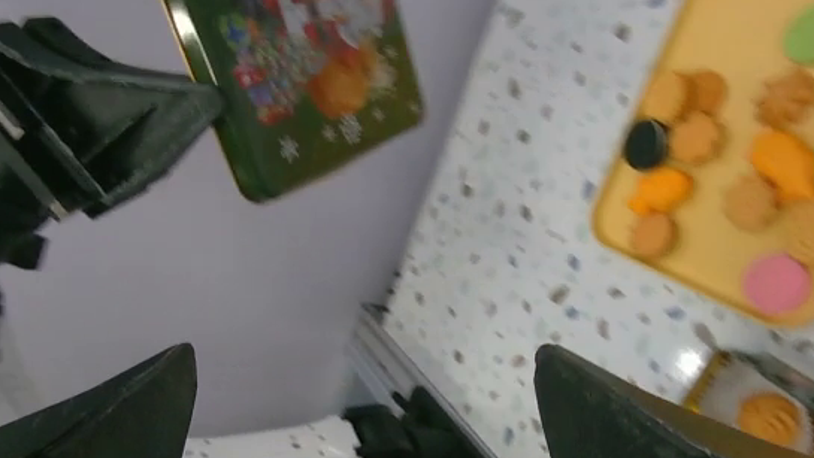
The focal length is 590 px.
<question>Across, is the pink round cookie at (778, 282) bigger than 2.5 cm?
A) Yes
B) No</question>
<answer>A) Yes</answer>
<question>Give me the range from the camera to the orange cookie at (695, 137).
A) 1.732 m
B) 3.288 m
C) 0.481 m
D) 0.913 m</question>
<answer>C) 0.481 m</answer>
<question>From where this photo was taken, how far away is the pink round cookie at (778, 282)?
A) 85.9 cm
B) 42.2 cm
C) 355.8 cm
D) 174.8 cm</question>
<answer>B) 42.2 cm</answer>
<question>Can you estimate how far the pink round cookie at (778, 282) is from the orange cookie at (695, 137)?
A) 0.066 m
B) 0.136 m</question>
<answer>B) 0.136 m</answer>
